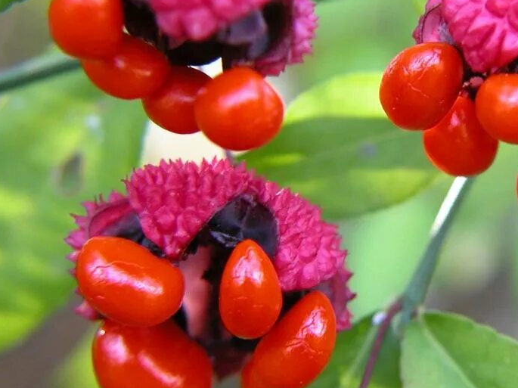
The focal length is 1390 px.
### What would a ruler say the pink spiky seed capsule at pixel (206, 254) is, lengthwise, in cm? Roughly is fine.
I make the pink spiky seed capsule at pixel (206, 254) about 2 centimetres.

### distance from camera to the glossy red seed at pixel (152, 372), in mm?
86 millimetres, roughly.

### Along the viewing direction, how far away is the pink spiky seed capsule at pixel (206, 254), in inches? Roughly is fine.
Around 4 inches.

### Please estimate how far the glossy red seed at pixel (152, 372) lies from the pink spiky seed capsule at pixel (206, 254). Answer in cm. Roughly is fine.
About 1 centimetre apart.

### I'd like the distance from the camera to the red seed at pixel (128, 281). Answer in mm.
Close to 80 millimetres.

